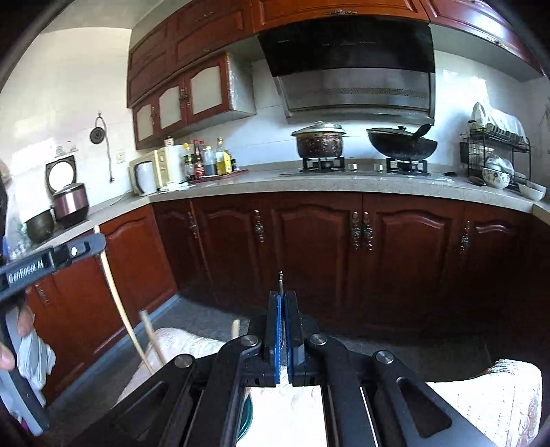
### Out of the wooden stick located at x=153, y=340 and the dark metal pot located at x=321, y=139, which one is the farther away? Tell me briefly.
The dark metal pot is further.

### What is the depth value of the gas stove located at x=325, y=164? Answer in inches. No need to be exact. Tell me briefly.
It's about 37 inches away.

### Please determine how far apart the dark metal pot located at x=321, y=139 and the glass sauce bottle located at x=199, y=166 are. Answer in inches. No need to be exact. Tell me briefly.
About 32 inches apart.

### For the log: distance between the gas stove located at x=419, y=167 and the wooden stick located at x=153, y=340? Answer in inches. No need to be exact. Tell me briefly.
Best guess: 44 inches.

